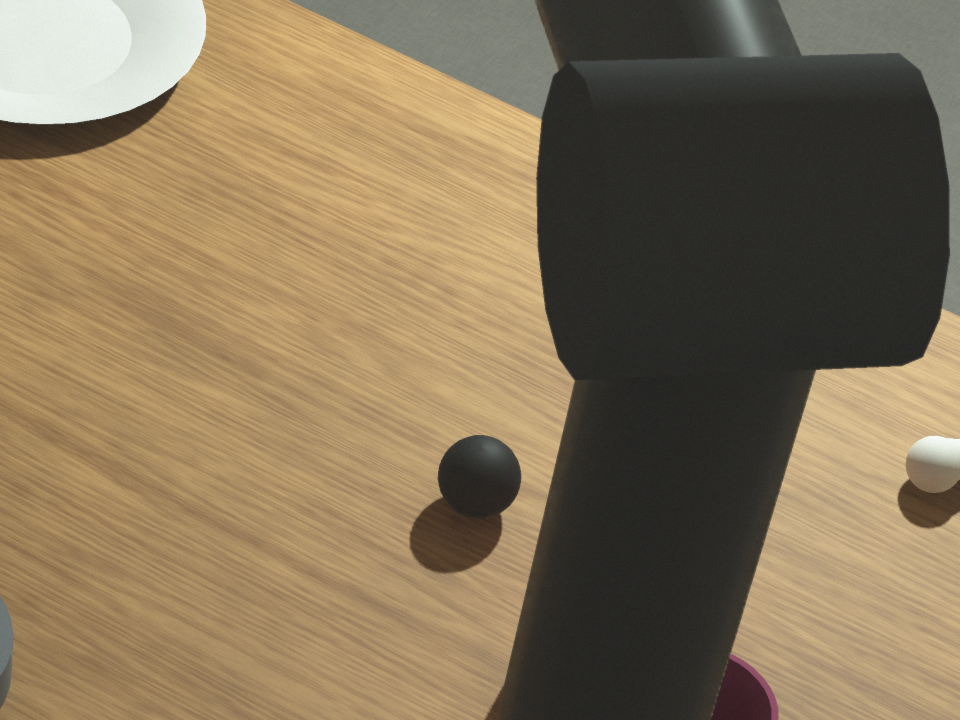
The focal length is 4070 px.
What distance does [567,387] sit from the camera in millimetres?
2017

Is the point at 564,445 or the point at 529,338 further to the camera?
the point at 529,338

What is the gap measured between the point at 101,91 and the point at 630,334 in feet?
3.71

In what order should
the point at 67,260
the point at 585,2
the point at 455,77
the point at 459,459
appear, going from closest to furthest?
the point at 585,2 < the point at 459,459 < the point at 67,260 < the point at 455,77

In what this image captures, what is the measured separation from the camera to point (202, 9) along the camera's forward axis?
217.4 centimetres

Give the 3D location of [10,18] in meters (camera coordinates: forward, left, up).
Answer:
(2.171, 0.251, 0.182)

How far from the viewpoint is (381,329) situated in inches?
80.02

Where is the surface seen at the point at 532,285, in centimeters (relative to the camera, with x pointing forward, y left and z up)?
(206.9, -2.7, 3.8)

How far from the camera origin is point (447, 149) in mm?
2140

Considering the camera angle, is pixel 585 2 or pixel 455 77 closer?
pixel 585 2

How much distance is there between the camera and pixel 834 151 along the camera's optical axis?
40.64 inches

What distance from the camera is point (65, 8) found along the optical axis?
7.161 feet

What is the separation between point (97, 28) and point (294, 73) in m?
0.11

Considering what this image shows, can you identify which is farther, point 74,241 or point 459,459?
point 74,241

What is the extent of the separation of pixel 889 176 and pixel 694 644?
187 millimetres

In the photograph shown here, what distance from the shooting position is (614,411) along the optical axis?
109.5 centimetres

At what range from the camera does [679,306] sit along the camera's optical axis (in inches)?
40.50

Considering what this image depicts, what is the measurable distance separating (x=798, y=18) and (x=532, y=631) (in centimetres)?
237.9

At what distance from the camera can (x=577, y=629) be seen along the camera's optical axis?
1.16 metres

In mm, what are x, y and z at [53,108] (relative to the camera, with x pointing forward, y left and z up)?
(2108, 221, 130)

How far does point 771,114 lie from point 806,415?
996mm

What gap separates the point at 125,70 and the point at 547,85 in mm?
1294

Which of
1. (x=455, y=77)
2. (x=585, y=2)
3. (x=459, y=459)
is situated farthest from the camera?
(x=455, y=77)
